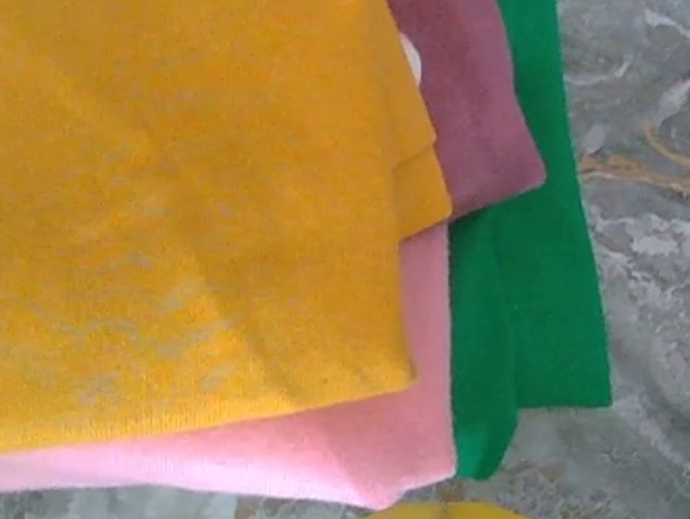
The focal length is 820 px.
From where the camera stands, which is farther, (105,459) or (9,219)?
(105,459)

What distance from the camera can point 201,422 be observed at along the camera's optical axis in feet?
0.415

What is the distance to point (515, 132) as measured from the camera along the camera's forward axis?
0.156m

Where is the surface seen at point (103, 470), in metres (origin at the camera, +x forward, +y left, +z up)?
(0.150, 0.042, -0.037)

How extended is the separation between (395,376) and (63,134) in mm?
60

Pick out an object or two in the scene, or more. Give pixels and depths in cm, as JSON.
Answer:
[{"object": "pink shirt", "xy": [382, 453], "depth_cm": 14.2}, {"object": "green shirt", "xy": [536, 265], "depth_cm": 17.1}, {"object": "orange shirt", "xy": [48, 78], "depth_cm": 11.3}]

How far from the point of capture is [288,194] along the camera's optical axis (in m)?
0.115

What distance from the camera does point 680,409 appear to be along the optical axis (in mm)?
181

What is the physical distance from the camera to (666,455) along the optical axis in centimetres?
18.0

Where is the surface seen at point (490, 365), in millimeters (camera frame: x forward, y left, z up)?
(159, -29, -21)

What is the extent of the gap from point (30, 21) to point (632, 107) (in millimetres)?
136

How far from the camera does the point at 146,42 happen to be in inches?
4.36

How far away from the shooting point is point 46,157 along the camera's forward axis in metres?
0.114

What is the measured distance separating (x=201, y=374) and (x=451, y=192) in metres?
0.056

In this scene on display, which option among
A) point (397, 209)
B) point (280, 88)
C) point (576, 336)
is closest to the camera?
point (280, 88)

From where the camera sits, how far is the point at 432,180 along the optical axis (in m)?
0.140

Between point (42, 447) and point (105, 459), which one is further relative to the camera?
point (105, 459)

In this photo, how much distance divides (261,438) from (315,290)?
3.4 centimetres
